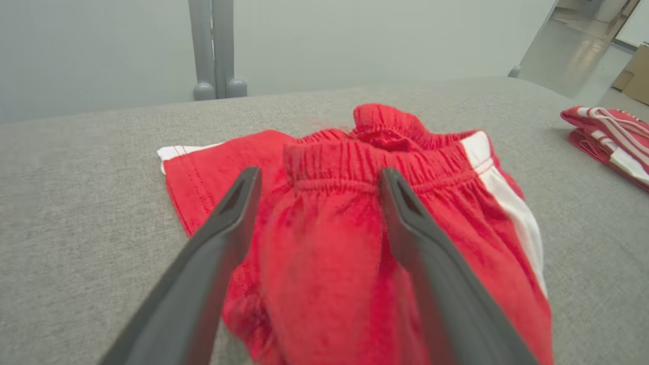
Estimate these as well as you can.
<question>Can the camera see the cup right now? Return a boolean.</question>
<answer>false</answer>
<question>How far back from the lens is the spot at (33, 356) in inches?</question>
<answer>4.6</answer>
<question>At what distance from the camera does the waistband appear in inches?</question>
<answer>4.6</answer>
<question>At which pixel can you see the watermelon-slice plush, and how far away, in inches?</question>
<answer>watermelon-slice plush not found</answer>
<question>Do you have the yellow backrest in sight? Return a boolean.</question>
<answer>false</answer>
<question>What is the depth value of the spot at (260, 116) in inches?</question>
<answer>11.2</answer>
